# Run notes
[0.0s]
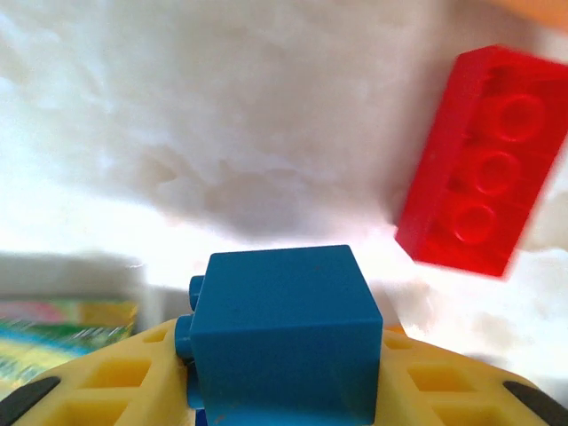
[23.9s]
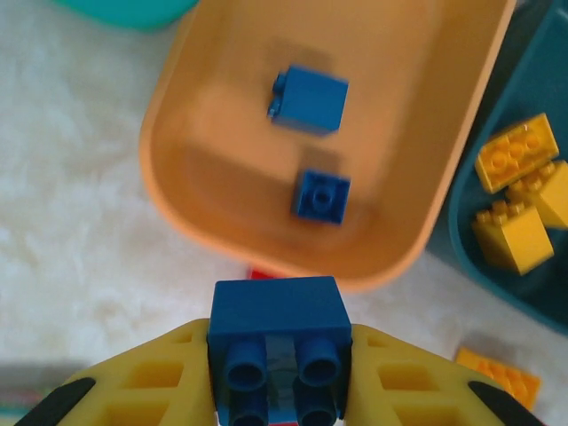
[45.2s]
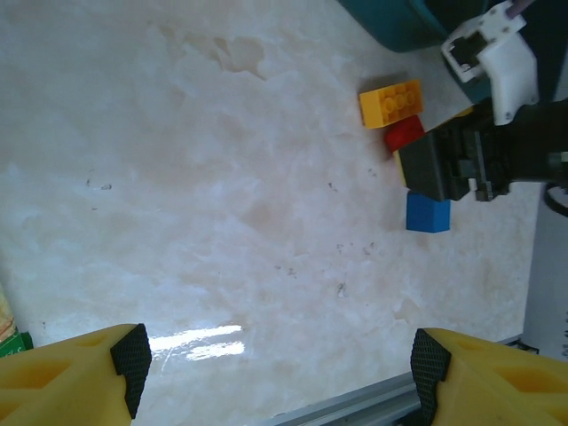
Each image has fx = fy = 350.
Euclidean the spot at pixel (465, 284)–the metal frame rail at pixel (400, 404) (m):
0.176
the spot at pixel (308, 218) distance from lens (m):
0.291
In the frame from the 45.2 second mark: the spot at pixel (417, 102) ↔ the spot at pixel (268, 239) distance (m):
0.196
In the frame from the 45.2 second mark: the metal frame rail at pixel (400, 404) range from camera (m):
0.403
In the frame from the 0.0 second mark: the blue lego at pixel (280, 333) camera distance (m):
0.068
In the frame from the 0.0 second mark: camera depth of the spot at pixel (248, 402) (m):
0.073
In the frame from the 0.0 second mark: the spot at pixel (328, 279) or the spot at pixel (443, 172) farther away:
spot at pixel (443, 172)
